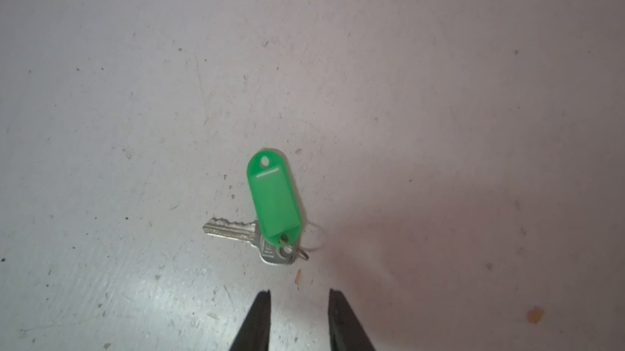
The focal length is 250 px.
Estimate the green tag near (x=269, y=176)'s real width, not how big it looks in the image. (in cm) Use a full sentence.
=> The span of the green tag near (x=269, y=176) from edge to edge is 2.2 centimetres.
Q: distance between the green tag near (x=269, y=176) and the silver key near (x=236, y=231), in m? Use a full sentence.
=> Measured point to point, the green tag near (x=269, y=176) and the silver key near (x=236, y=231) are 0.034 metres apart.
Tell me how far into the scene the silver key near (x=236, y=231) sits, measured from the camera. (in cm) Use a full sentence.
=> Measured from the camera, the silver key near (x=236, y=231) is 14.0 centimetres away.
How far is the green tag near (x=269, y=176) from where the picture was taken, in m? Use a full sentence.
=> Seen from the camera, the green tag near (x=269, y=176) lies at a depth of 0.138 metres.
